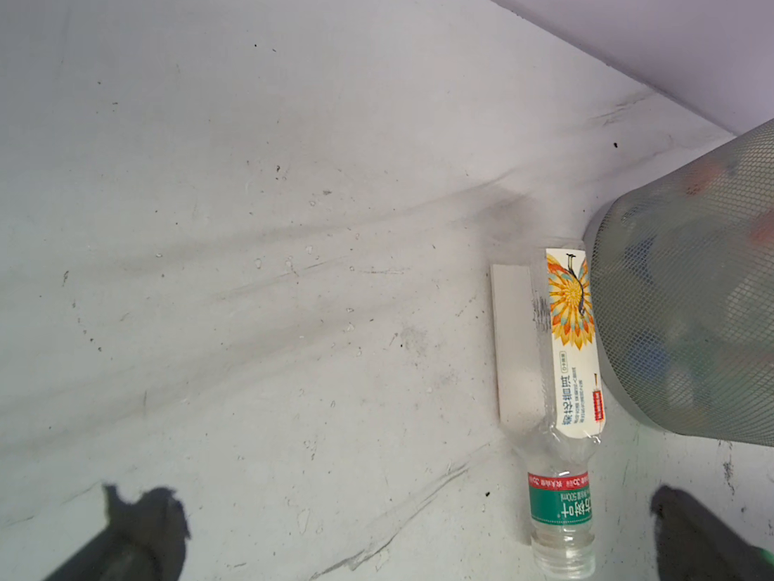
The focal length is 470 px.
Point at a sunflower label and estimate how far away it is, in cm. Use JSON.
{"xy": [577, 384], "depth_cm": 30.7}
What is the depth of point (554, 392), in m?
0.302
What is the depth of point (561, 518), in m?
0.301
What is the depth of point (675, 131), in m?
0.550
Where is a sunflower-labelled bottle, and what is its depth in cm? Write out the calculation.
Location: (558, 501)
Opposite edges: (500, 417), (603, 405)
Span in pixels = √((603 - 500)² + (417 - 405)²) = 104 px
Physical span ≈ 7.1 cm
Depth = focal length × physical span / span in pixels = 470 × 7.1 / 104 = 32.1 cm
